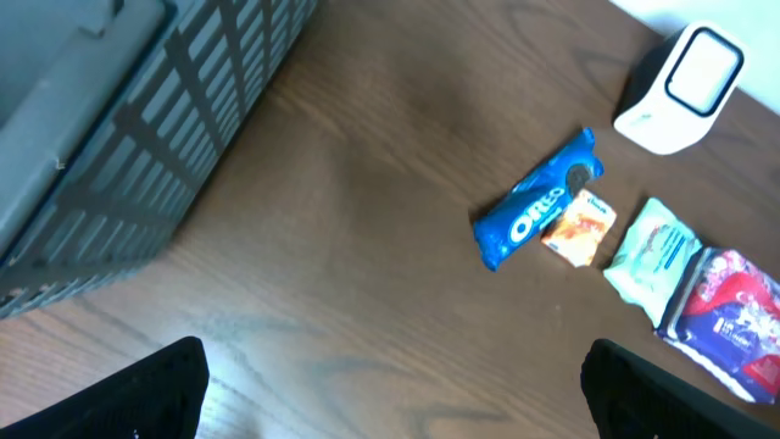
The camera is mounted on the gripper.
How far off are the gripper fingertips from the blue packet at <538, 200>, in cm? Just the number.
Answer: 35.5
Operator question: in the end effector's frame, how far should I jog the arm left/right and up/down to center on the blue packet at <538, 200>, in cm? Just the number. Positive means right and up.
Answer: [15.1, -9.0]
